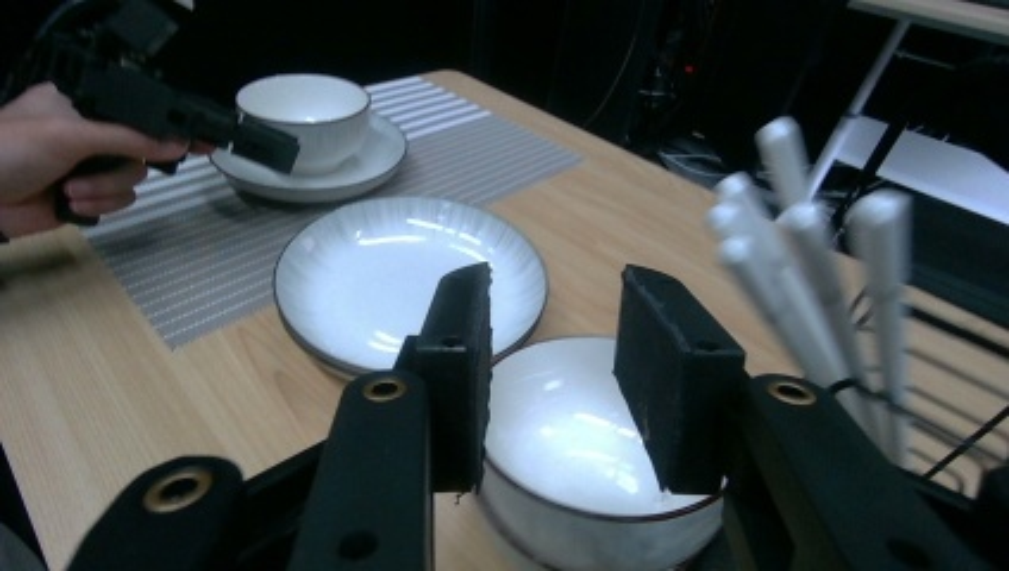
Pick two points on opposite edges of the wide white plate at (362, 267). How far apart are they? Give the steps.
Actual size ≈ 17.6 cm
Edges: (276, 296), (540, 264)
Apparent size = √((540 - 276)² + (296 - 264)²) = 266 px
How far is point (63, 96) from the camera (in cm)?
30.9
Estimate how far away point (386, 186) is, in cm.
50.2
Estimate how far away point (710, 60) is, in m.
1.92
